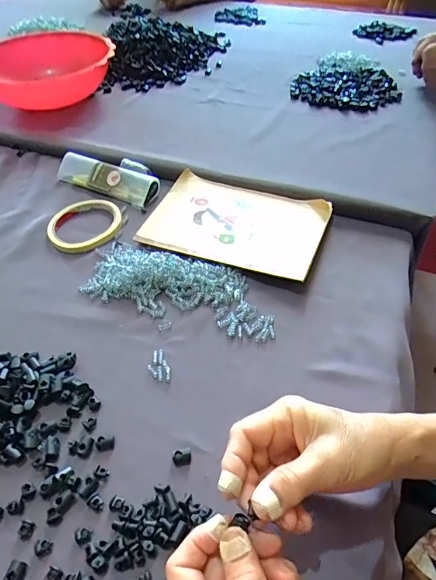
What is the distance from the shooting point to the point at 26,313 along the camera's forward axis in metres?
0.44

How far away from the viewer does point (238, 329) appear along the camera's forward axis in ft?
1.35

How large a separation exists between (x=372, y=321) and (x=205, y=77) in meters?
0.64

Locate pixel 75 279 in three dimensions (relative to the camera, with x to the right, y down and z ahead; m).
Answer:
(-0.161, -0.012, 0.469)

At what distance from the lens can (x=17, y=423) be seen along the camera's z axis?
1.117ft

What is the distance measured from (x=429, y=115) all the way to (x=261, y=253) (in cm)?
45.9

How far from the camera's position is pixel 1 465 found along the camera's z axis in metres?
0.32

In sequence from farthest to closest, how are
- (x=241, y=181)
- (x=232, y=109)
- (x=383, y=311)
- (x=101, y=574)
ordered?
(x=232, y=109) > (x=241, y=181) > (x=383, y=311) > (x=101, y=574)

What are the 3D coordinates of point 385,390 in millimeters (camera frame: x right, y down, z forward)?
(147, 88, 363)

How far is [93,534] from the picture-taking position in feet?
0.95

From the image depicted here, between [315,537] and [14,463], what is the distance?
23.3cm

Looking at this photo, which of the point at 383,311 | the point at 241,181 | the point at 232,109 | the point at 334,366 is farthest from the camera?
the point at 232,109

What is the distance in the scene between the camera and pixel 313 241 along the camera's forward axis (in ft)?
1.61

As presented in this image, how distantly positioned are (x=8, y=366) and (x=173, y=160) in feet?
1.19

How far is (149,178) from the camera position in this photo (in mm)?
565

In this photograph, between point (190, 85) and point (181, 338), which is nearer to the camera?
point (181, 338)

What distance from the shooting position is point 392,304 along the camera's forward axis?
0.43m

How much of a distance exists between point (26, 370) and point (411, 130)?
650 millimetres

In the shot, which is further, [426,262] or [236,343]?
[426,262]

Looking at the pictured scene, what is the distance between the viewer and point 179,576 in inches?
9.15

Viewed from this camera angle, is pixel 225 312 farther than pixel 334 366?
Yes

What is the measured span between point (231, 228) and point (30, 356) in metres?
0.26

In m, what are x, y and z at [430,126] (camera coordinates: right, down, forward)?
(0.344, -0.264, 0.669)
